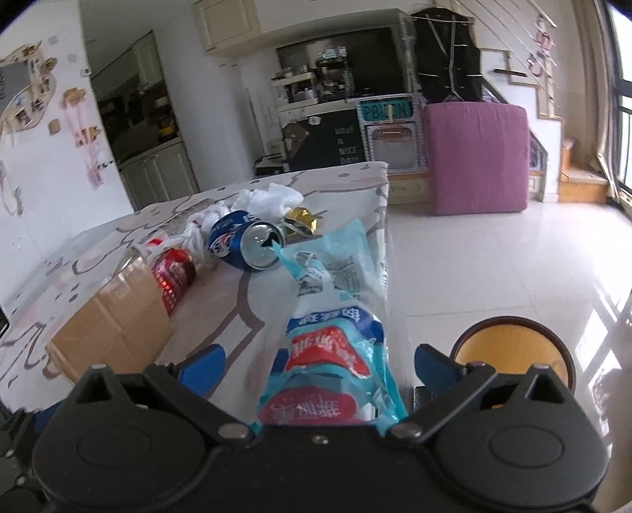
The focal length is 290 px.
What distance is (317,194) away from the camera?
1.618 ft

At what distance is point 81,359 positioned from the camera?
0.472ft

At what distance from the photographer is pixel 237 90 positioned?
2.06 m

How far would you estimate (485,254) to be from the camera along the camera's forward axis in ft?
4.75

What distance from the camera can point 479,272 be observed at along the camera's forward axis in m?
1.35

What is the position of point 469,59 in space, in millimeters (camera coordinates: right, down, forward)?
(909, -1352, 1326)

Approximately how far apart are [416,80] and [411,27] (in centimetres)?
38.7

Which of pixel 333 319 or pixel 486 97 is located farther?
pixel 486 97

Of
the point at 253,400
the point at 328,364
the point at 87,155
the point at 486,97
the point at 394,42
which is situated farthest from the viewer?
the point at 394,42

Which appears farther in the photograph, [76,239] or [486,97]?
[486,97]

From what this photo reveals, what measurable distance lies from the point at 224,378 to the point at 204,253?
19.9 centimetres

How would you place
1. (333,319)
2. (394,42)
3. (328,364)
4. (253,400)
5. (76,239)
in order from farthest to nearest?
(394,42), (76,239), (253,400), (333,319), (328,364)

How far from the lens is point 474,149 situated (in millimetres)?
1561

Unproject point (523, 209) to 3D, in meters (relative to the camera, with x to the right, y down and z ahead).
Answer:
(1.413, -0.451, 1.714)

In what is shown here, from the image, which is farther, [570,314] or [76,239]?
[570,314]

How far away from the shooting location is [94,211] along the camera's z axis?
1020 mm

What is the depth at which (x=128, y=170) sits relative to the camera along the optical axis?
2.33 m

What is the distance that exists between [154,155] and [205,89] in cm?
83.7

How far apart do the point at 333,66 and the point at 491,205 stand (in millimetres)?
1483

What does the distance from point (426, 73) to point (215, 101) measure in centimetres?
152.6

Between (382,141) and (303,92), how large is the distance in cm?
68.6

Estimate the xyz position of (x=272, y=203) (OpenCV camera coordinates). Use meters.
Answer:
(-0.074, -0.098, 0.402)

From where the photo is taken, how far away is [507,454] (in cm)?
4.5
